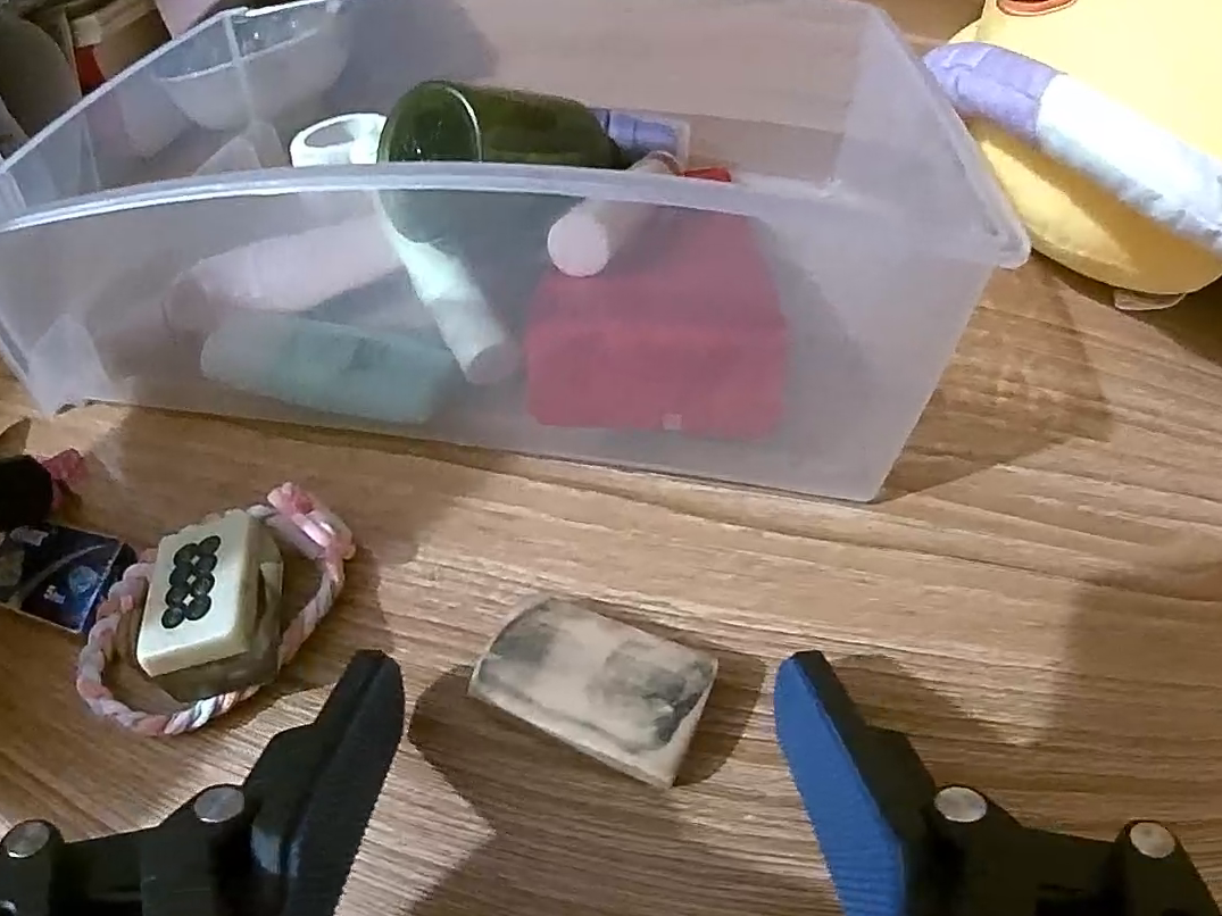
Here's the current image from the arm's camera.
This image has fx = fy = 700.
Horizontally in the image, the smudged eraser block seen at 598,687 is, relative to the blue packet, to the right.
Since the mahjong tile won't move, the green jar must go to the left in the image to meet it.
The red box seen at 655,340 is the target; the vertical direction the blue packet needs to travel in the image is up.
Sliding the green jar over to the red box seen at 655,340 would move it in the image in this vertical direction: down.
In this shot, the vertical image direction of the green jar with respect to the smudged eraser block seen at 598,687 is up.
